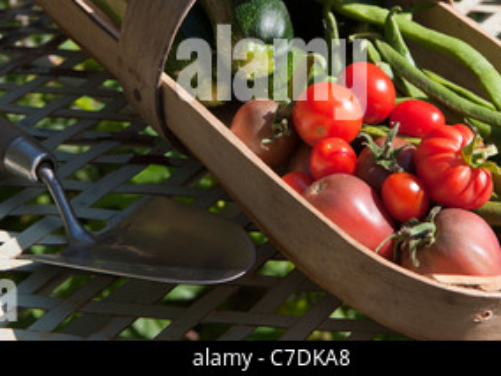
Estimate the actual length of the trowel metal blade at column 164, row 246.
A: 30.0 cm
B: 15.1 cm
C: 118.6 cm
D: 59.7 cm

B

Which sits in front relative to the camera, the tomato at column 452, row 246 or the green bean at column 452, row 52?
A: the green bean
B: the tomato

B

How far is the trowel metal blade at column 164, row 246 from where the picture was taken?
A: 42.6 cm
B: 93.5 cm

B

